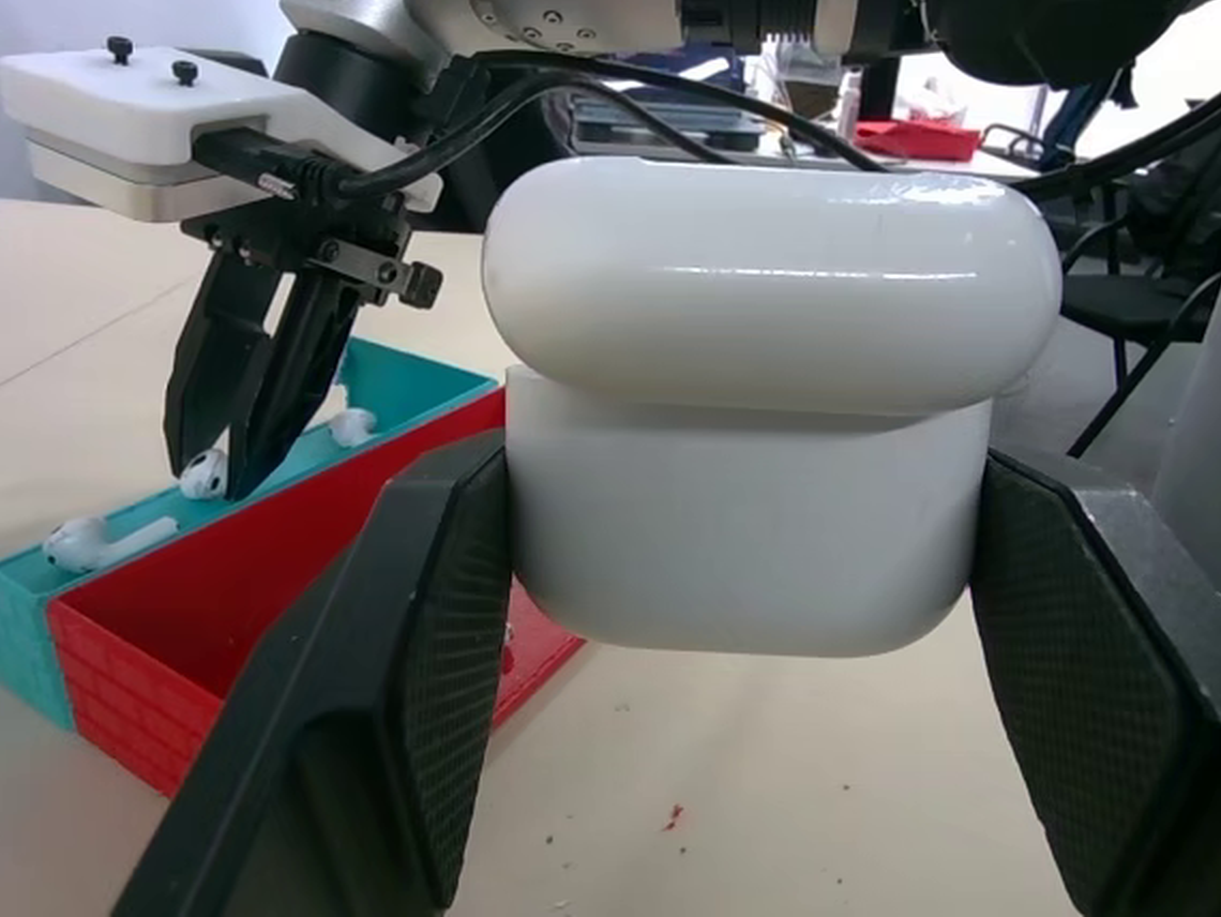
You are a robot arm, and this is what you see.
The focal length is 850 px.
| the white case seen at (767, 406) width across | 0.049 m |
